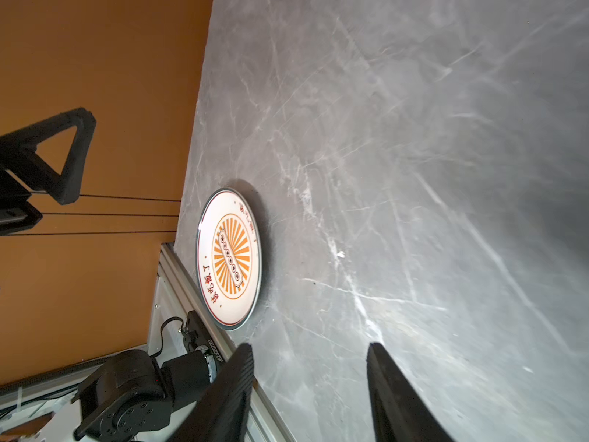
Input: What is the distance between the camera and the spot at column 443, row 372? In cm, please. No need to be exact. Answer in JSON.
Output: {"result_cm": 16}
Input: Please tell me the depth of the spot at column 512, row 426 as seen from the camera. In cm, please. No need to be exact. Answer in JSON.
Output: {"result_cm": 14}
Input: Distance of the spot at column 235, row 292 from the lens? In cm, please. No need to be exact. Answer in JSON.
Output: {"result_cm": 35}
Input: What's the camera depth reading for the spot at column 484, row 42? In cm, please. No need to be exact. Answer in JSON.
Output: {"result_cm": 15}
